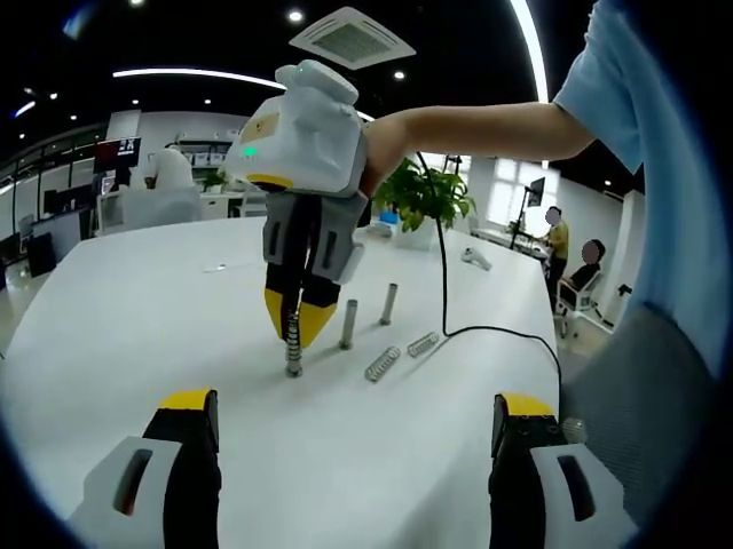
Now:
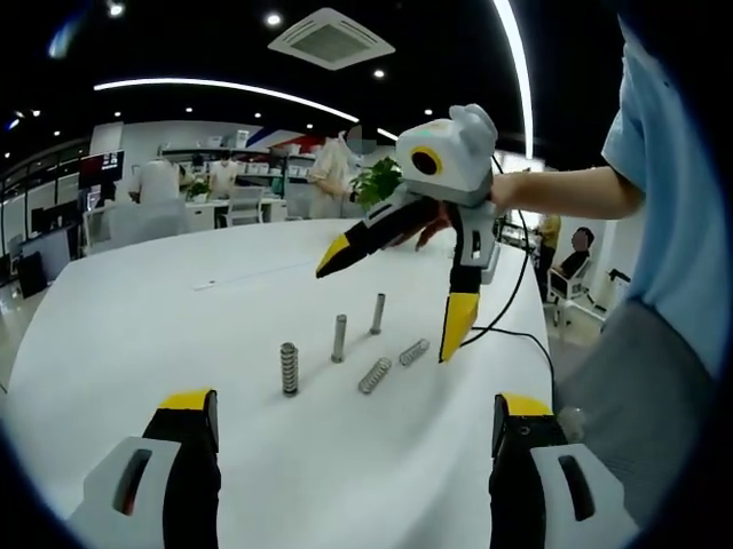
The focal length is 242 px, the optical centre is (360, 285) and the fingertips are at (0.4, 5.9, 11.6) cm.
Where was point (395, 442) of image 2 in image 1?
[399, 432]
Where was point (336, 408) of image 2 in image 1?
[341, 396]
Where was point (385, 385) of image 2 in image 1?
[393, 375]
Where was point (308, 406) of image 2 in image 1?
[313, 391]
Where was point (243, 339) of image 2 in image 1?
[250, 321]
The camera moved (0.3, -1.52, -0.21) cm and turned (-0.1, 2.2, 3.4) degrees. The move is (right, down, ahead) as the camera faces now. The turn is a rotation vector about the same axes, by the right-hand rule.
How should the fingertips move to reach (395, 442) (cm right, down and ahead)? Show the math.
Match in image 1: (399, 432)
Lens distortion: too large to triangulate
Estimated depth: about 17.5 cm
Right of the camera: about 3.0 cm
Down from the camera: about 13.4 cm
From the fingertips = (right, down, depth) - fingertips = (3.0, 13.4, 17.5) - (0.4, 5.9, 11.6) = (2.6, 7.5, 5.9) cm
Is that point where the fingertips would close? no
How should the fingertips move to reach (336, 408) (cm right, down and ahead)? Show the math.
Match in image 1: (341, 396)
Lens distortion: too large to triangulate
Estimated depth: about 20.5 cm
Right of the camera: about -2.3 cm
Down from the camera: about 11.5 cm
From the fingertips = (right, down, depth) - fingertips = (-2.3, 11.5, 20.5) - (0.4, 5.9, 11.6) = (-2.7, 5.6, 8.9) cm
Is that point where the fingertips would close? no
